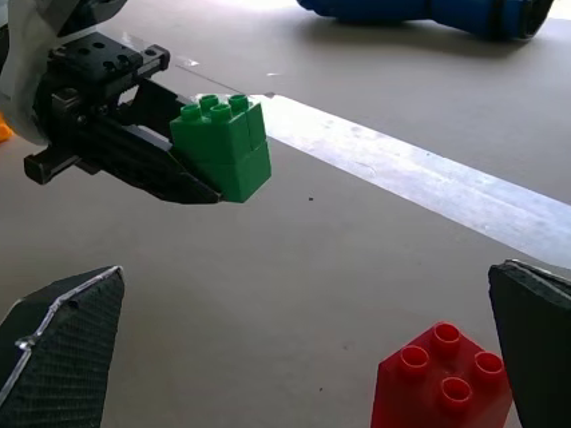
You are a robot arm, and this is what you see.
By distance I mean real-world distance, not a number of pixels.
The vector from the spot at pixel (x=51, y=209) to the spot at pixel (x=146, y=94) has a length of 9.4 cm.
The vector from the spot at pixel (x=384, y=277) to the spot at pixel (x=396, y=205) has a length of 6.2 cm.
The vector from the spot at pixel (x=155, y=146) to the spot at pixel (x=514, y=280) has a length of 17.1 cm.
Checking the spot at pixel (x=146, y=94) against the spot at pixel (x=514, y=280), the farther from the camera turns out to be the spot at pixel (x=146, y=94).
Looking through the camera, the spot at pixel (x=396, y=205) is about 29.9 cm away.
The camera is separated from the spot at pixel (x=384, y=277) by 24.9 cm.
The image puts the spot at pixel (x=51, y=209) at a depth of 30.4 cm.
